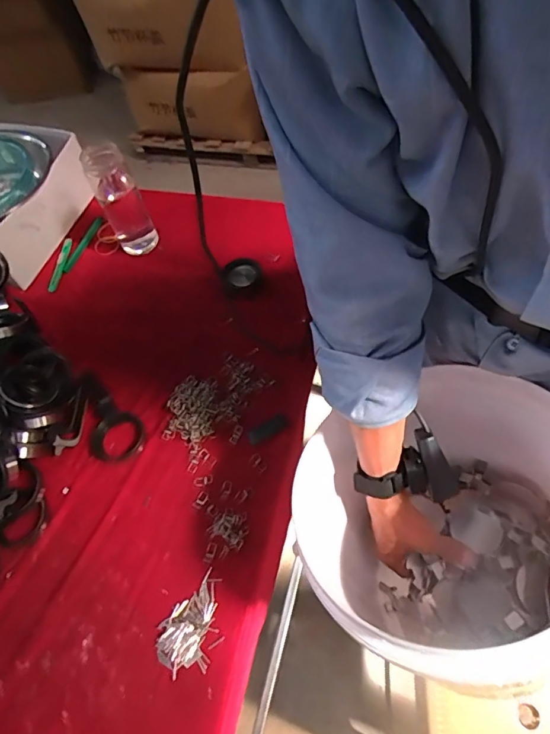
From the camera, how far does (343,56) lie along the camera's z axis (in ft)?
0.665

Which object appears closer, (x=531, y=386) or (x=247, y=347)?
(x=531, y=386)

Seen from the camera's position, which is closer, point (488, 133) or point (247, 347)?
point (488, 133)

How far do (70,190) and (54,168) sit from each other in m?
0.060

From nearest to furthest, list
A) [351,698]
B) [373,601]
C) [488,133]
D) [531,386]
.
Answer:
[488,133] < [531,386] < [373,601] < [351,698]

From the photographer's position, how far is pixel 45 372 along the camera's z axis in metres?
0.666

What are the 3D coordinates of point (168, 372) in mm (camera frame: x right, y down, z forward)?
(-168, 9, 713)

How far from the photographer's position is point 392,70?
0.198 m

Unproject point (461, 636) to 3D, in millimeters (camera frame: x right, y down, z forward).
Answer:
(196, 282, 472)

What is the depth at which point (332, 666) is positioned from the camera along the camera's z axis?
103.8 cm

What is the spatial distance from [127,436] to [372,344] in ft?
1.383

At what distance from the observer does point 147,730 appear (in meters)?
0.463

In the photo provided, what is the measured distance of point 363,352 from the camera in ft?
1.214

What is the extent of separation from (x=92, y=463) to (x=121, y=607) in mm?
191

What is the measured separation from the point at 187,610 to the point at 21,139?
73.0 cm

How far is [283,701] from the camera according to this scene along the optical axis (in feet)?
3.220

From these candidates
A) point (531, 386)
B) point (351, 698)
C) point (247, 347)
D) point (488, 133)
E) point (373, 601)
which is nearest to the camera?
point (488, 133)

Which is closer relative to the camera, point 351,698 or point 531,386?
point 531,386

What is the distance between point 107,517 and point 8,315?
1.112 ft

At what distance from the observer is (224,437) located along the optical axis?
622 millimetres

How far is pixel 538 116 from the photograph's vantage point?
19.3 cm

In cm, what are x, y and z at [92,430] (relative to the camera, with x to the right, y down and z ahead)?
(-26.0, 9.0, 64.2)

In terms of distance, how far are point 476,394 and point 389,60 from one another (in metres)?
0.359
